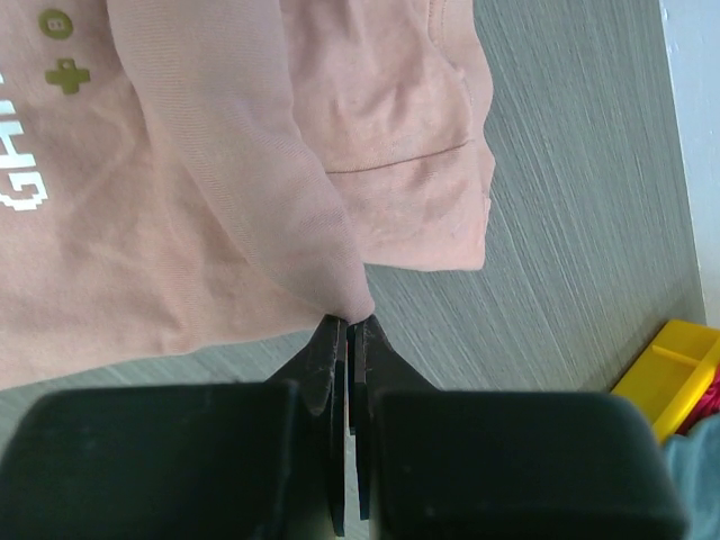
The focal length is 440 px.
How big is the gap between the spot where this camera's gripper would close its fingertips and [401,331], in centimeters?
12.1

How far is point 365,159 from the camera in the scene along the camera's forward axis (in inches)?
7.60

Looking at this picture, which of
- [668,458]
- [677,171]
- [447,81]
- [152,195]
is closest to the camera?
[152,195]

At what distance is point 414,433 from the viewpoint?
0.032 meters

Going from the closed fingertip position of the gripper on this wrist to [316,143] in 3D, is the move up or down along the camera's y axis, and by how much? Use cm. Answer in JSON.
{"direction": "up", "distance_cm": 7.1}

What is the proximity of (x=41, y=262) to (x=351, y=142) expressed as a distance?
12.7 cm

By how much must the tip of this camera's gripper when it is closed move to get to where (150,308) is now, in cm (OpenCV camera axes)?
(-8.0, -0.3, 2.3)

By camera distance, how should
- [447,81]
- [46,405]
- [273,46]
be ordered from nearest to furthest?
[46,405]
[273,46]
[447,81]

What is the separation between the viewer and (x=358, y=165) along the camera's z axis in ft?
0.633

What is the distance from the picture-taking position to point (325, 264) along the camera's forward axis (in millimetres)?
147

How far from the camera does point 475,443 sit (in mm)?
32

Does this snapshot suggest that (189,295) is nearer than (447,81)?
Yes

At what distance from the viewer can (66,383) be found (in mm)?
181

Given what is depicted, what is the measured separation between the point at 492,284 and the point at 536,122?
108 mm

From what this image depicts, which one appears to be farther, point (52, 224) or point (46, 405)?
point (52, 224)

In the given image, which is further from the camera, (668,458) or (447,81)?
(668,458)

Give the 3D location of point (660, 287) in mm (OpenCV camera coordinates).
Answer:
(283, 17, 412)

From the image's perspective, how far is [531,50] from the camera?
0.265m

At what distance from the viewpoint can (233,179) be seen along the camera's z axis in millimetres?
139

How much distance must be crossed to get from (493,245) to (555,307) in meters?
0.091

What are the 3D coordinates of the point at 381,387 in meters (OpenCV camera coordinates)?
(0.004, 0.022, 0.083)

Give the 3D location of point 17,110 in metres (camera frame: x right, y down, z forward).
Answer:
(-0.114, -0.053, 0.145)

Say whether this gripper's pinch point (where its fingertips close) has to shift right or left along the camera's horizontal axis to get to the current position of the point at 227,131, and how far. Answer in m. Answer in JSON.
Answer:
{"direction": "left", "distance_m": 0.039}

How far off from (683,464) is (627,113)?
270mm

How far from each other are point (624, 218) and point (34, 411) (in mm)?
405

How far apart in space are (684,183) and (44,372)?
18.96 inches

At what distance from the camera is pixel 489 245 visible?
28.6 cm
